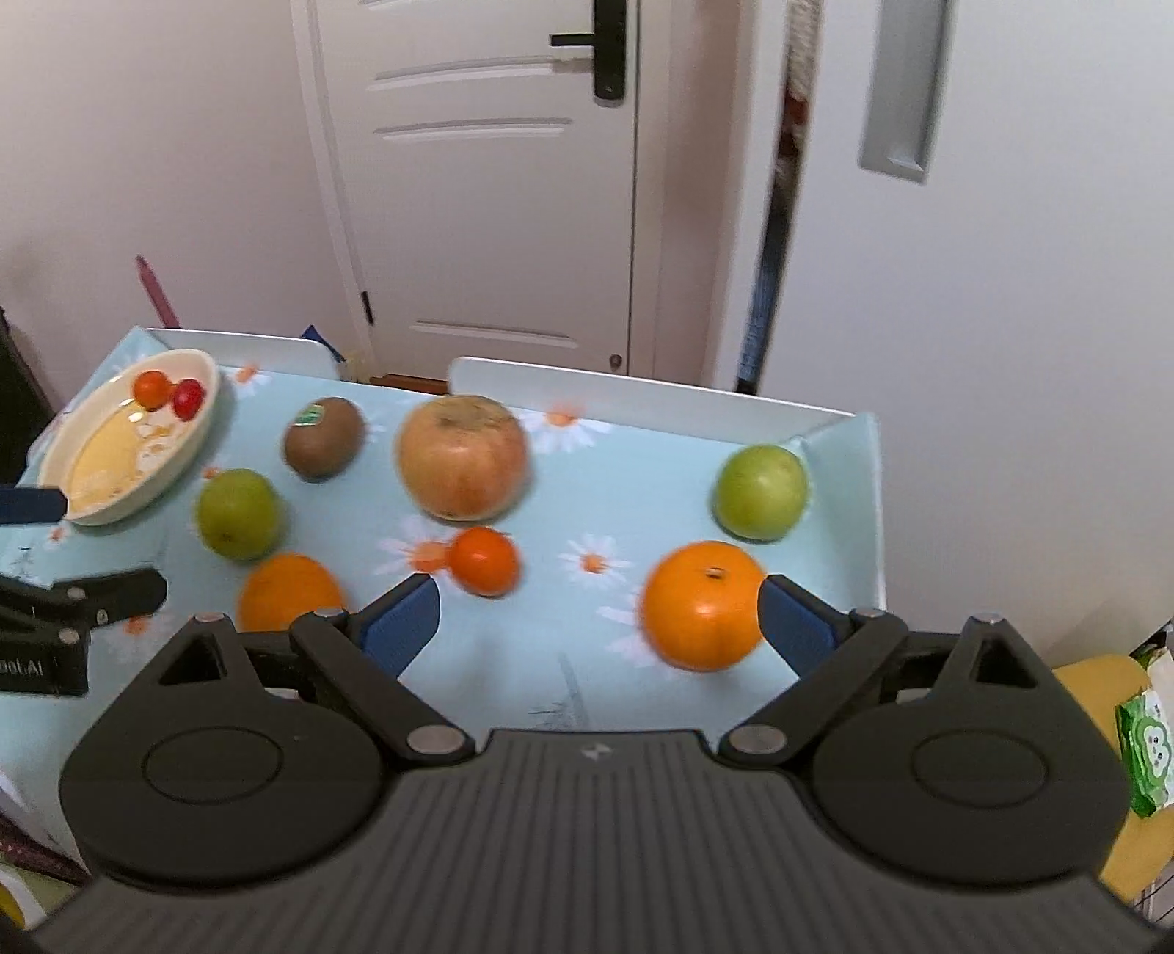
Is it untrue that the green apple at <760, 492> is not left of the tomato at <483, 558>?
no
If the photo were cut along a vertical line running between the green apple and the tomato at <483, 558>, which piece would hold the green apple, the right or left one?
right
A caption banner slides in from one edge of the photo. From which edge, top or bottom, must it come to cover the red fruit at <189, 392> before the tomato at <483, 558>?
top
Say someone nudges the red fruit at <189, 392> straight away from the middle of the picture. Would it slide left or right?
left
